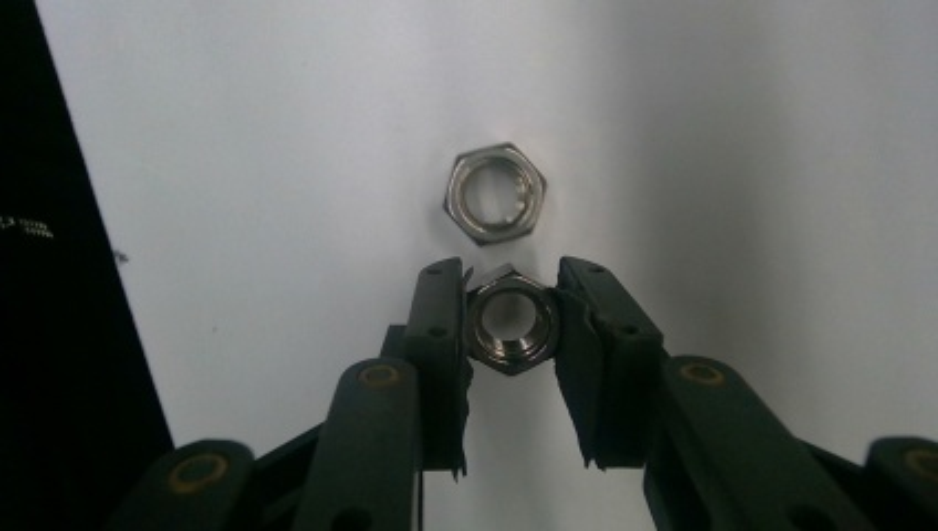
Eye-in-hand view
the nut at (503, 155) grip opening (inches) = 0.9
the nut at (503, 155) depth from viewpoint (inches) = 4.2
